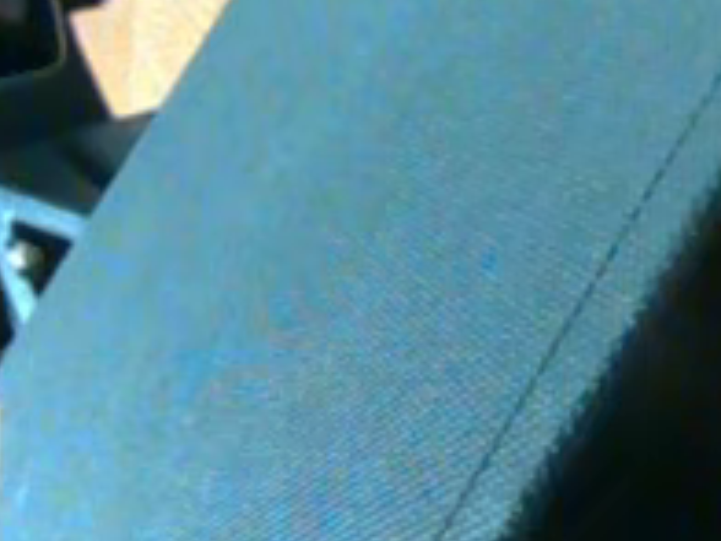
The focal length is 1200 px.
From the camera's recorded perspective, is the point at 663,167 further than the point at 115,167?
No

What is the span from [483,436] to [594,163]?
0.068ft

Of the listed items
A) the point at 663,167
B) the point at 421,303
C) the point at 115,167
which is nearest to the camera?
the point at 663,167

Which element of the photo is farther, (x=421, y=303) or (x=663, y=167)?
(x=421, y=303)

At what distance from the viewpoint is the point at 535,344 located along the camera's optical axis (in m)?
0.079

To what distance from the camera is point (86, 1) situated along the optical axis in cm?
36.8

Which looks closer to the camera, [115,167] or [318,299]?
[318,299]

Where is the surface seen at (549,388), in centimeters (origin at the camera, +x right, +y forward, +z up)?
(1.2, 7.5, -0.7)

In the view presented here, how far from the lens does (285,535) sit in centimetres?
9.7

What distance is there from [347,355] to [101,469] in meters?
0.053

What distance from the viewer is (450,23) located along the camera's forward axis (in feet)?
0.399

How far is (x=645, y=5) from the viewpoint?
0.089 m

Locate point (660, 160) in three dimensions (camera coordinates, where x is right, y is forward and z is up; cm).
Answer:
(2.0, 7.7, 0.7)

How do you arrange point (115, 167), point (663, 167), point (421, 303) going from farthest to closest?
point (115, 167)
point (421, 303)
point (663, 167)

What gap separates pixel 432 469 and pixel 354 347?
2.1cm

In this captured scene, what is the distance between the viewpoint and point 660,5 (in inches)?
3.42

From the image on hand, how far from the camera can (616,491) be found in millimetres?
168

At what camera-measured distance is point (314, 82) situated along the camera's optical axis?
15.1cm

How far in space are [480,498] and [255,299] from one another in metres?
0.056

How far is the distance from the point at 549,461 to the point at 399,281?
3.2 cm

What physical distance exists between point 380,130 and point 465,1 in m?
0.015

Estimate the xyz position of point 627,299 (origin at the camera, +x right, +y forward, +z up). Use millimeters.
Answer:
(16, 73, -2)

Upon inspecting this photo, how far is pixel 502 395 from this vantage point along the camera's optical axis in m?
0.080
